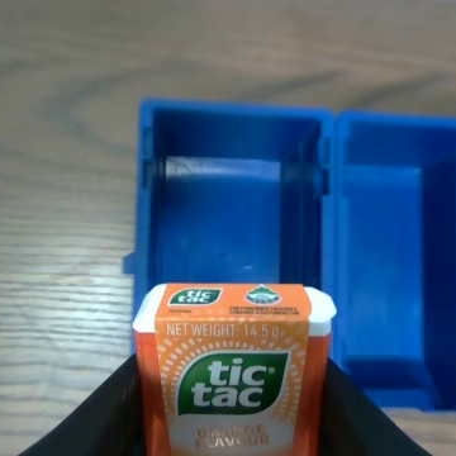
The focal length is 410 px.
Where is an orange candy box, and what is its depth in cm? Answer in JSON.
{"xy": [234, 342], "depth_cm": 6.9}
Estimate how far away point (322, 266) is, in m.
0.205
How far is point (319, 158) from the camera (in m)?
0.211
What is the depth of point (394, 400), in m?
0.253
